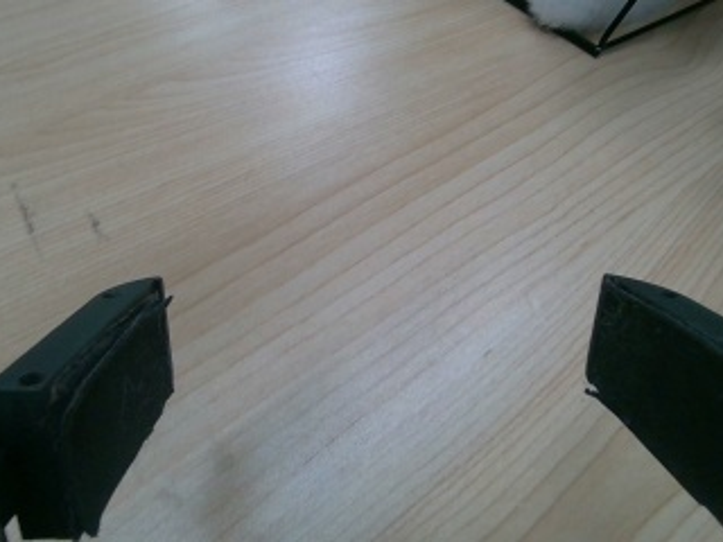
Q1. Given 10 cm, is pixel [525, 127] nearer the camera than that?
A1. No

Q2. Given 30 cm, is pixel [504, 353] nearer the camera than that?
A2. Yes

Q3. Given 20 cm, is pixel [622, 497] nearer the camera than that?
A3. Yes

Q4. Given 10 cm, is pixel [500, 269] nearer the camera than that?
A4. No

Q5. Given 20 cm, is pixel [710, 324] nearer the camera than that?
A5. Yes

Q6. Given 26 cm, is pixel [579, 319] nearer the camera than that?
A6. Yes

